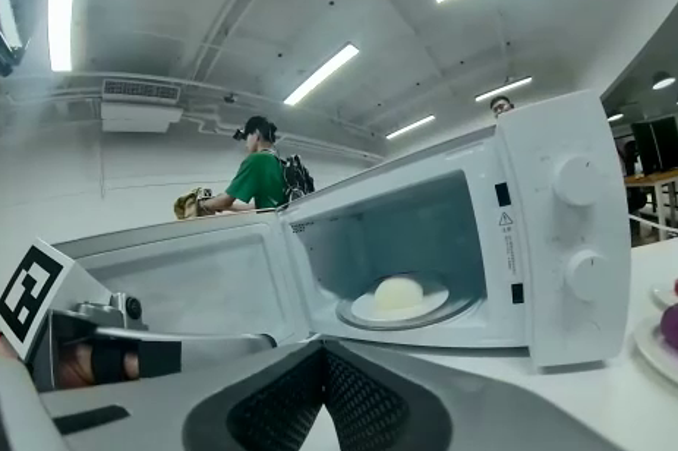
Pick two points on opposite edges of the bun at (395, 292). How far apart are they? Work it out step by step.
Physical span ≈ 7.1 cm
Edges: (376, 296), (422, 288)
Span in the image = sqrt((422 - 376)^2 + (296 - 288)^2) = 47 px
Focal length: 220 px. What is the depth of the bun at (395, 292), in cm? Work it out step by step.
Distance from the camera = focal length * physical span / span in the image = 220 * 7.1 / 47 = 33.2 cm
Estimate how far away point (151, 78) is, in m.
1.801
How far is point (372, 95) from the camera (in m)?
4.319
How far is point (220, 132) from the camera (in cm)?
308.0
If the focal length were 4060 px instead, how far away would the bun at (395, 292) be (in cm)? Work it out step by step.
Distance from the camera = focal length * physical span / span in the image = 4060 * 7.1 / 47 = 613.3 cm
